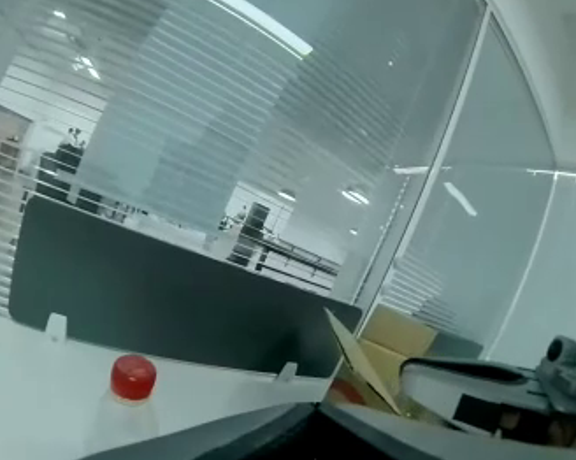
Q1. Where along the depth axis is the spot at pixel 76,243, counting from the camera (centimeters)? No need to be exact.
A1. 41 cm.

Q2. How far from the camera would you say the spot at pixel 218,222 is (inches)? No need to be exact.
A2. 24 in.

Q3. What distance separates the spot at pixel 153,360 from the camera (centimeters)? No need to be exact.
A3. 48 cm.

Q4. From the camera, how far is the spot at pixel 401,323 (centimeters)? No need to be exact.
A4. 53 cm.

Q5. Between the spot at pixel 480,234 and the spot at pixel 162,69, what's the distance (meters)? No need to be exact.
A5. 1.28 m.

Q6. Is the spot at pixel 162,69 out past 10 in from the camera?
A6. Yes.

